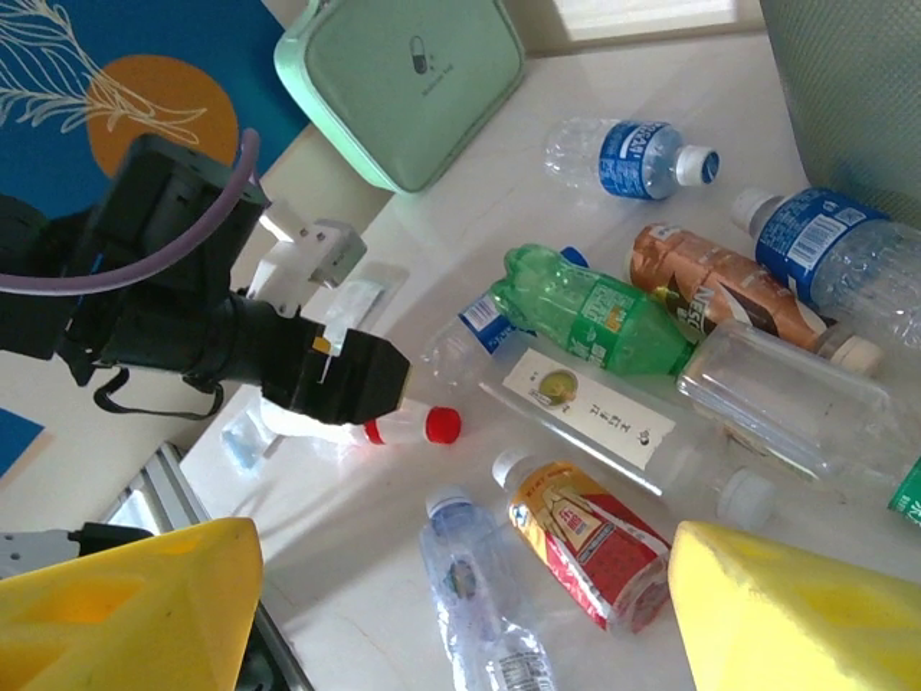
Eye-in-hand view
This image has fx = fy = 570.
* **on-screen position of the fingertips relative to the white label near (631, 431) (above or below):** below
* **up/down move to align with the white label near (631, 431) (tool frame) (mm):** down: 120
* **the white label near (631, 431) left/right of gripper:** right
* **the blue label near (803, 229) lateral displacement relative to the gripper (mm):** right: 204
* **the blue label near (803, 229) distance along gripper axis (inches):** 10.4
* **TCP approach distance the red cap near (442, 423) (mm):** 312
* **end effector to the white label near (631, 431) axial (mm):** 204
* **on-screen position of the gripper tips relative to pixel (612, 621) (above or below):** above
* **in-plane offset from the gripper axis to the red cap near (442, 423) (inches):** left: 0.7, down: 7.5
